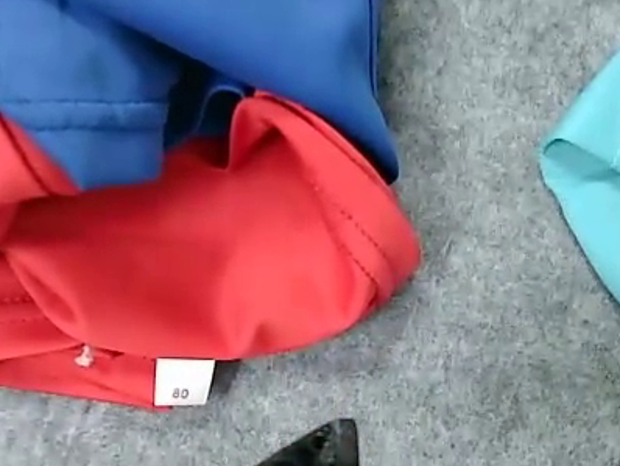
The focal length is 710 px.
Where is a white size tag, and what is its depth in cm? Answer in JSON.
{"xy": [181, 379], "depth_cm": 20.1}
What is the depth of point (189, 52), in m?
0.144
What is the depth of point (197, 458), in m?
0.216
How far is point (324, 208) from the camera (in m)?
0.169
